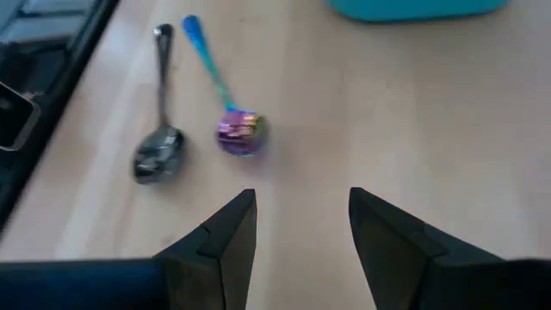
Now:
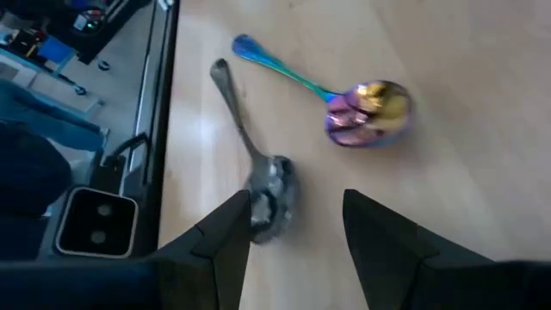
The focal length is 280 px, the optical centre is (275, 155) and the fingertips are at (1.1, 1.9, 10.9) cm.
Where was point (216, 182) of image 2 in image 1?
[122, 126]
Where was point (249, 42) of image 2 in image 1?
[198, 30]
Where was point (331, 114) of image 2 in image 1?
[223, 122]
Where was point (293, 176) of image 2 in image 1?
[181, 151]
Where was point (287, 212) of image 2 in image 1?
[166, 170]
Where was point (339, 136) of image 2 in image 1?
[221, 140]
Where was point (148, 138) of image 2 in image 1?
[69, 50]
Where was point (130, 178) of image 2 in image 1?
[36, 82]
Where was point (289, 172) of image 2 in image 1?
[180, 148]
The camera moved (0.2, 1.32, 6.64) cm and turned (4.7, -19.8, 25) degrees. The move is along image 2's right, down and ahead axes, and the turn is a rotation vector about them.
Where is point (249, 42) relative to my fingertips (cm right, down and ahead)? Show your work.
In image 1: (198, 30)
Lens distortion: small
With the camera's turn undone = (198, 30) rotated by (-4.7, 19.8, -25) degrees = (258, 83)
Parallax in y = 83 − 42 = 41 px
Pixels from centre = 83 − 155 = -72 px
Depth = (focal length × move down − pixels from centre × move ahead) / parallax = (280 × 1.32 − (-72) × 6.64) / 41 = (369.6 − (-478.08)) / 41 = 847.68 / 41 = 20.7 cm
Right of the camera = (x − centre x) × depth / focal length = (249 − 275) × 20.7 / 280 = -1.9 cm
Down from the camera = (y − centre y) × depth / focal length = (42 − 155) × 20.7 / 280 = -8.4 cm
Offset = (right, down, depth) − fingertips = (-1.9, -8.4, 20.7) − (1.1, 1.9, 10.9) = (-3.0, -10.3, 9.8) cm
Between the fingers? no
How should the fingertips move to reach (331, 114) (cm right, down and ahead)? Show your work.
In image 1: (223, 122)
Lens distortion: small
With the camera's turn undone = (223, 122) rotated by (-4.7, 19.8, -25) degrees = (314, 149)
Parallax in y = 149 − 114 = 35 px
Pixels from centre = 149 − 155 = -6 px
Depth = (focal length × move down − pixels from centre × move ahead) / parallax = (280 × 1.32 − (-6) × 6.64) / 35 = (369.6 − (-39.84)) / 35 = 409.44 / 35 = 11.7 cm
Right of the camera = (x − centre x) × depth / focal length = (331 − 275) × 11.7 / 280 = 2.3 cm
Down from the camera = (y − centre y) × depth / focal length = (114 − 155) × 11.7 / 280 = -1.7 cm
Offset = (right, down, depth) − fingertips = (2.3, -1.7, 11.7) − (1.1, 1.9, 10.9) = (1.2, -3.6, 0.8) cm
Between the fingers? no
